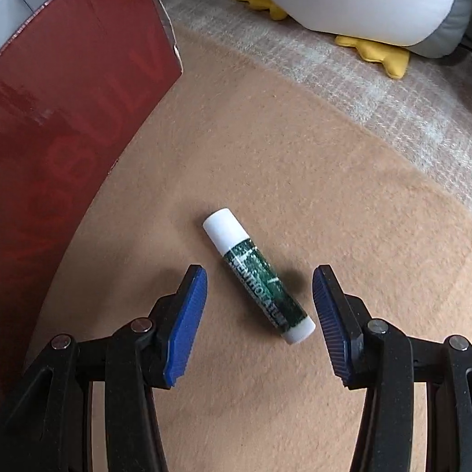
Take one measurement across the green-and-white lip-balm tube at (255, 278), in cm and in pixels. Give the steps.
Physical span ≈ 1.5 cm
Endpoints: (244, 287), (271, 267)
Span in the image = sqrt((271 - 244)^2 + (287 - 267)^2) = 34 px
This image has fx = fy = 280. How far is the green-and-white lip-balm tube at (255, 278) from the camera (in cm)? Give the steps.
Distance = focal length * physical span / span in the image = 280 * 1.5 / 34 = 12.4 cm
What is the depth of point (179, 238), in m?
0.140
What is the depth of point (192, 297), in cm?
9.4
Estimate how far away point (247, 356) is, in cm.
12.2
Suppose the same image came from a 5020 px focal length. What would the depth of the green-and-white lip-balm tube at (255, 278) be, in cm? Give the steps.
Distance = focal length * physical span / span in the image = 5020 * 1.5 / 34 = 221.5 cm
